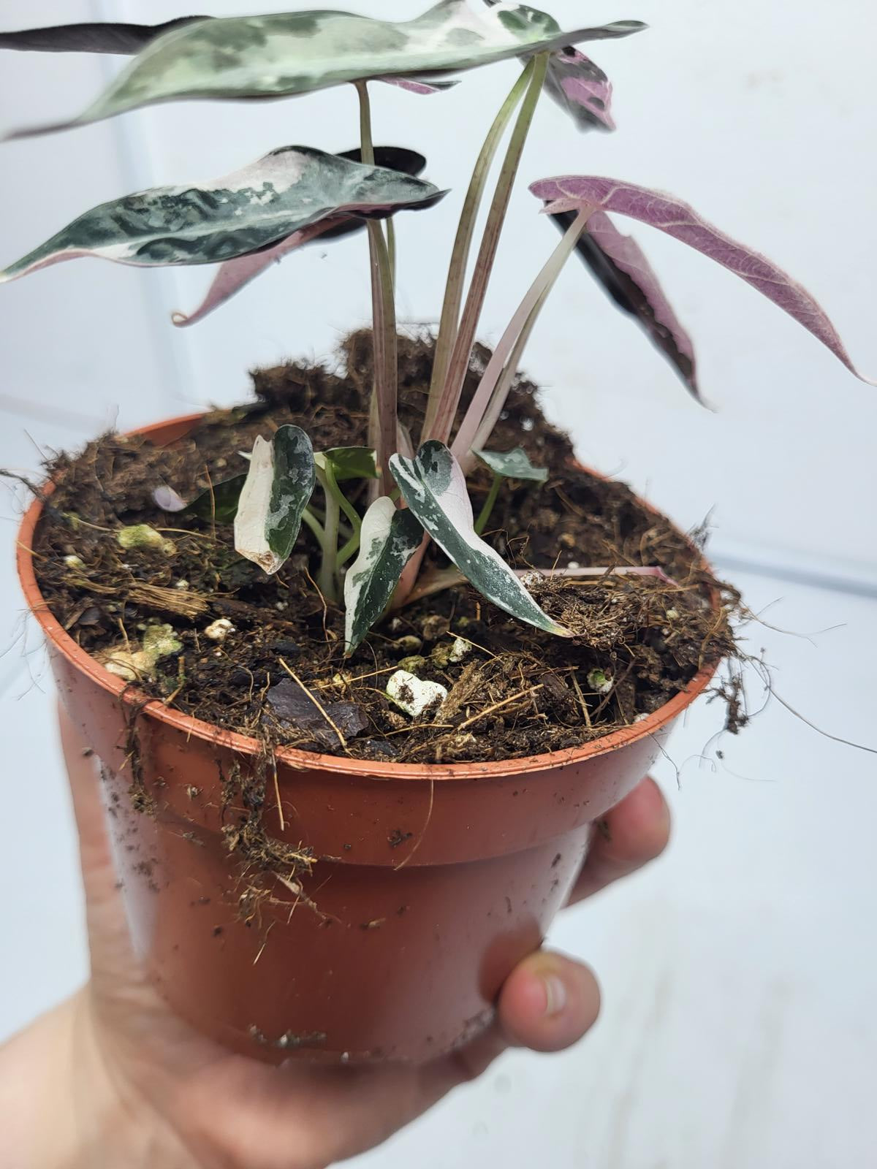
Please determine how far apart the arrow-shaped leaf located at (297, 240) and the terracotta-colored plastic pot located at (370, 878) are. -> About 10.9 cm.
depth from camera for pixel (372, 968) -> About 18.8 cm.
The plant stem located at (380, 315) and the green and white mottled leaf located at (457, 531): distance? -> About 4.4 cm.
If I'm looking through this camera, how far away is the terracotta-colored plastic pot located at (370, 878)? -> About 17.0 cm.
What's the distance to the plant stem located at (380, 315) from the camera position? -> About 17.9 cm.
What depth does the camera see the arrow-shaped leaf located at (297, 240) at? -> About 18.1 cm.
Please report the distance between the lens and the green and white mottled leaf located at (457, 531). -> About 16.2 cm.
